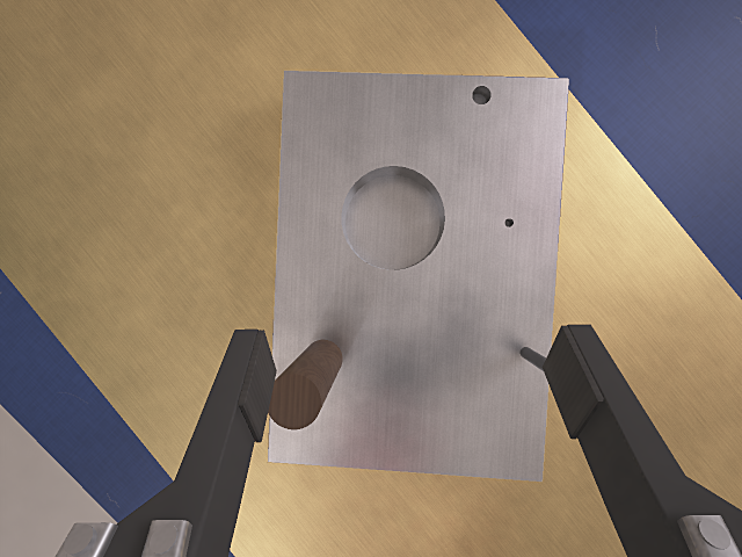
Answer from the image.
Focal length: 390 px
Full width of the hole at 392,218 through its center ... 54 mm
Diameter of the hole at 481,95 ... 9 mm
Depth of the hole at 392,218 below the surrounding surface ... 20 mm
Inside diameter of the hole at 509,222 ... 4 mm
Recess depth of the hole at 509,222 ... 7 mm
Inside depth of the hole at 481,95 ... 9 mm
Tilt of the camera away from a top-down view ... 3°
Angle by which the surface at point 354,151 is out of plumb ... 90°
